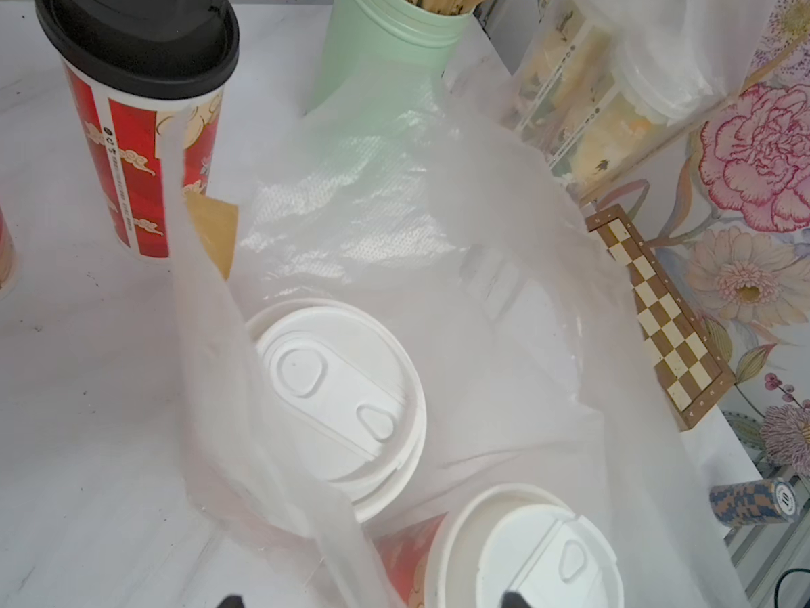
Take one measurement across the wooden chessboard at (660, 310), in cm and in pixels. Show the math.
True size ≈ 24.3 cm
Edges: (606, 208), (711, 406)
Apparent size = √((711 - 606)² + (406 - 208)²) = 224 px
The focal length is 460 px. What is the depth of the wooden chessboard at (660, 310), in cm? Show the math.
Depth = focal length × true size / apparent size = 460 × 24.3 / 224 = 49.9 cm
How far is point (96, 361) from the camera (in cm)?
31.4
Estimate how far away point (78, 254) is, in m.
0.333
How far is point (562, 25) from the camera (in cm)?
45.1
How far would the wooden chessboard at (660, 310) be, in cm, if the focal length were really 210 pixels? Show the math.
Depth = focal length × true size / apparent size = 210 × 24.3 / 224 = 22.8 cm
